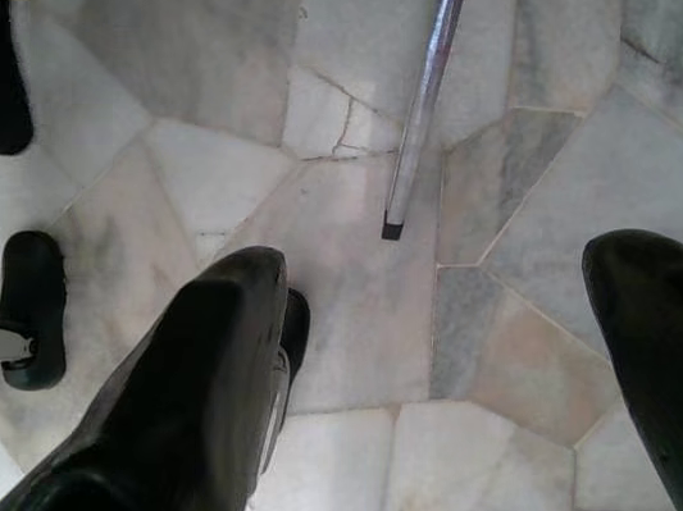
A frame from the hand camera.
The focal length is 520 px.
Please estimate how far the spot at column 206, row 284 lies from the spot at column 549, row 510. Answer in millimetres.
723 millimetres
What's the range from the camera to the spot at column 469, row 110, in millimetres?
605 millimetres
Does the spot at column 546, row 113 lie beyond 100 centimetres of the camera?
no
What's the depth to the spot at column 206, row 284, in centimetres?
7.7 centimetres
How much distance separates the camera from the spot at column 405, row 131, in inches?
21.7 inches
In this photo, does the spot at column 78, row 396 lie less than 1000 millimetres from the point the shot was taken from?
yes
